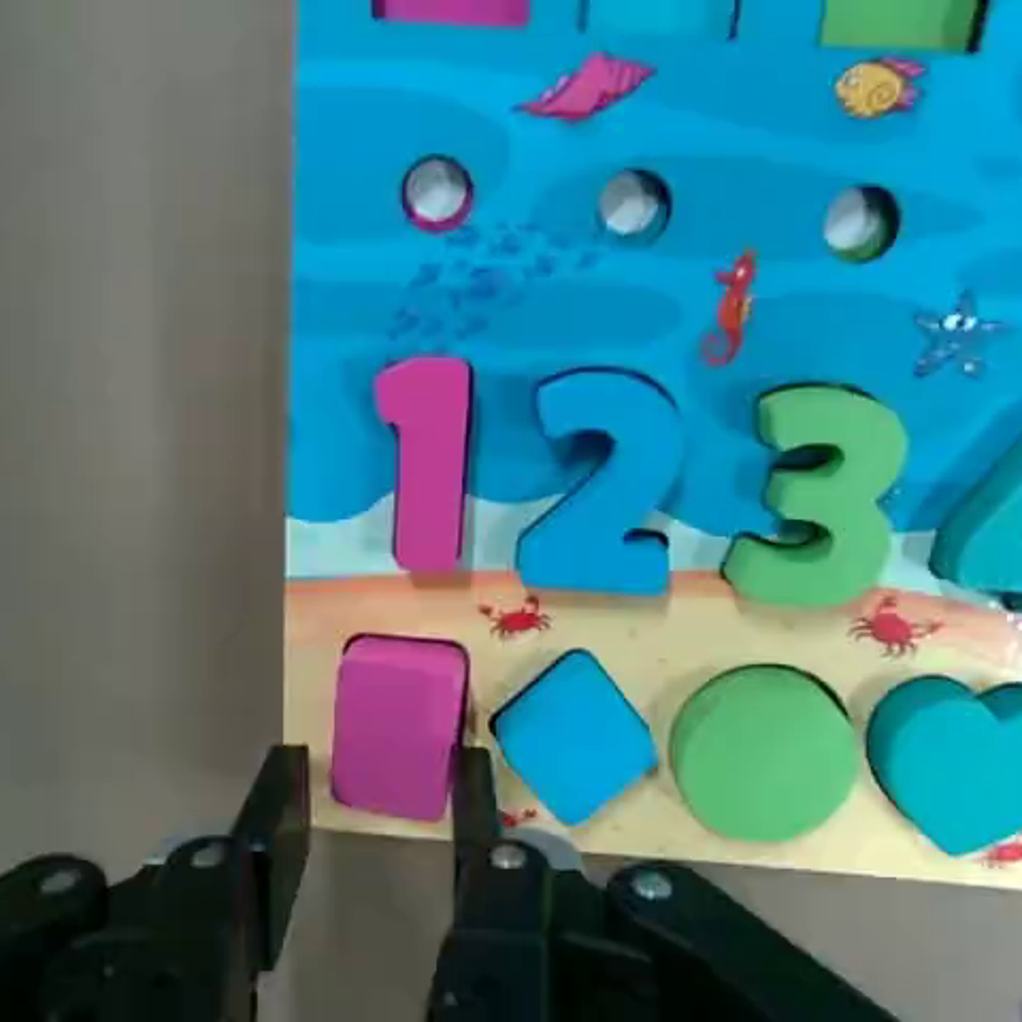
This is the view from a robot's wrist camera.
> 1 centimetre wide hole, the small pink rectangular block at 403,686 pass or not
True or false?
False.
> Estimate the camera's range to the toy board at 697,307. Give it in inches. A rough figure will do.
The camera is 5 inches from the toy board at 697,307.
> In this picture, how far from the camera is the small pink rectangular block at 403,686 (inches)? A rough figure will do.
Roughly 6 inches.
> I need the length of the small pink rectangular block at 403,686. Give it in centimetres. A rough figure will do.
It measures roughly 3 centimetres.
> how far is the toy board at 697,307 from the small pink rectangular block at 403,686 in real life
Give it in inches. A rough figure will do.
About 3 inches.
